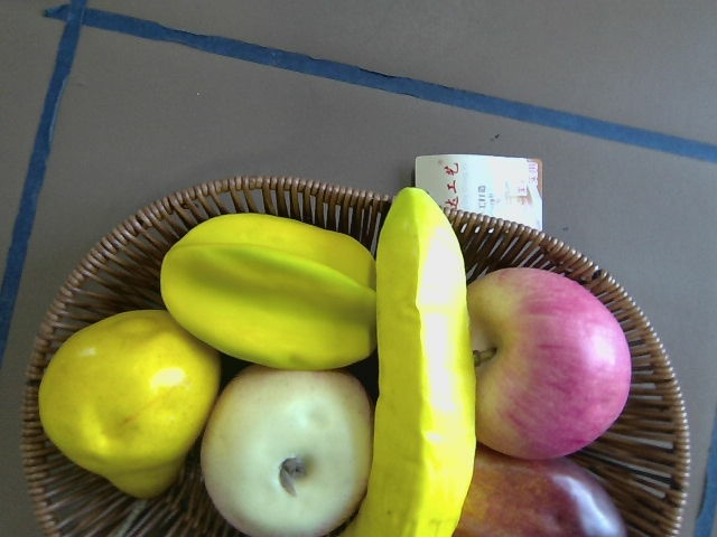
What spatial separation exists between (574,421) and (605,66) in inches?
8.08

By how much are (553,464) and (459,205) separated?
135 millimetres

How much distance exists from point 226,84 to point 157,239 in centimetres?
9.9

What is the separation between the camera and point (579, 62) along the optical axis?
0.963 feet

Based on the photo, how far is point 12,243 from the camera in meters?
0.283

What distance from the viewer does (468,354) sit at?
0.698 feet

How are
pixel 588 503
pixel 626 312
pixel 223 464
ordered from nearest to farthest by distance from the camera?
pixel 223 464 < pixel 588 503 < pixel 626 312

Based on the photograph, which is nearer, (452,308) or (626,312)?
(452,308)

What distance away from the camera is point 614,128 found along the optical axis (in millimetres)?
294

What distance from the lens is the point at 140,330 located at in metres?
0.216

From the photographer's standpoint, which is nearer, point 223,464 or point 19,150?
point 223,464

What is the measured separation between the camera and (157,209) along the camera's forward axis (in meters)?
0.242

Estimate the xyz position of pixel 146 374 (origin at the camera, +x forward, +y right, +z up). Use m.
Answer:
(0.203, -0.084, -0.042)

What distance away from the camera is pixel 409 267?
20.8cm

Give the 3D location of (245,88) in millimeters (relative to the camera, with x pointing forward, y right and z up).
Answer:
(288, -63, 99)

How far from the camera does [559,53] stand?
293mm

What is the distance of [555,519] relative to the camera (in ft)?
0.733

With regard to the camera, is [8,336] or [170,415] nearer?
[170,415]

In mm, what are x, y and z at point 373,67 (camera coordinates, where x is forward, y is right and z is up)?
(290, 8, 112)

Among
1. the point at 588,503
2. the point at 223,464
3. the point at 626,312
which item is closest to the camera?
the point at 223,464

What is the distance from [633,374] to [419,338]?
13.0 centimetres

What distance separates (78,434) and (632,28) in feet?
1.133

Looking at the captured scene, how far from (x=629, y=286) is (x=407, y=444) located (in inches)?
6.93
